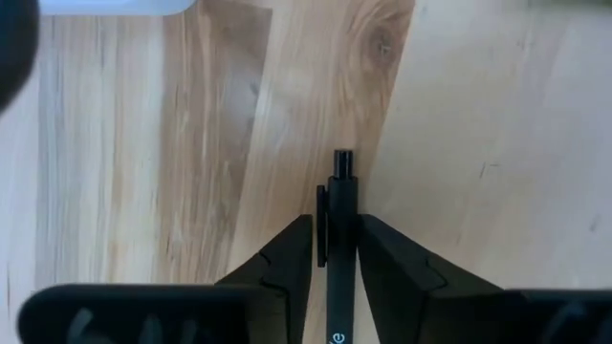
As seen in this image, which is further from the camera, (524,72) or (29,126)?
(29,126)

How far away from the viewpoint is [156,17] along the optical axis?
0.342ft

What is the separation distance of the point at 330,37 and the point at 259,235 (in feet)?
0.235

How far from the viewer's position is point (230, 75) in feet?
0.342

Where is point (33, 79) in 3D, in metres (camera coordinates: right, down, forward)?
(-0.103, -0.036, 0.115)

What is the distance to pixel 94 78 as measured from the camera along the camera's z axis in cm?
11.2

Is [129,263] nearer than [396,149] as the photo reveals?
No

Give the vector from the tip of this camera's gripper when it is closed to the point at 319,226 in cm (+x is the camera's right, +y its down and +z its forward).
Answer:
(-0.6, -0.2, -0.4)

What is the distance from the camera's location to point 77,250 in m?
0.126

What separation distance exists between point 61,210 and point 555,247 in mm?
181

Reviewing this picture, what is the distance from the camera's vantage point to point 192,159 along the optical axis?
0.366 feet

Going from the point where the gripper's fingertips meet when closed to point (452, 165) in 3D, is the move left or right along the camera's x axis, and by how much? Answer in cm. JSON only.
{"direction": "right", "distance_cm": 3.6}

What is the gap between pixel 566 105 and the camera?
0.300 ft

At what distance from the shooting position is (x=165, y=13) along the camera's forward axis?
103 mm

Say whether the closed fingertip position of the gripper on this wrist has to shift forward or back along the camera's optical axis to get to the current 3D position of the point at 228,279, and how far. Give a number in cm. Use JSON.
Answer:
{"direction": "back", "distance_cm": 4.6}

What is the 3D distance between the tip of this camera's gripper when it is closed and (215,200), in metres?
0.045

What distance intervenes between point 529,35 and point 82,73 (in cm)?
14.8

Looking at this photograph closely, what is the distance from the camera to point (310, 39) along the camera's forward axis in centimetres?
9.8

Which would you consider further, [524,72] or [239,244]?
[239,244]

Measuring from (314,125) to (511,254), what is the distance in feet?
0.256

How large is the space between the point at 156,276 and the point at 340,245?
76 mm

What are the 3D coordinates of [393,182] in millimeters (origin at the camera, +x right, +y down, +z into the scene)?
(28, 2, 103)

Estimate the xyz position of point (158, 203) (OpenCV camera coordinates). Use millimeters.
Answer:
(-57, 11, 117)

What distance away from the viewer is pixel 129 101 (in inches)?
4.37
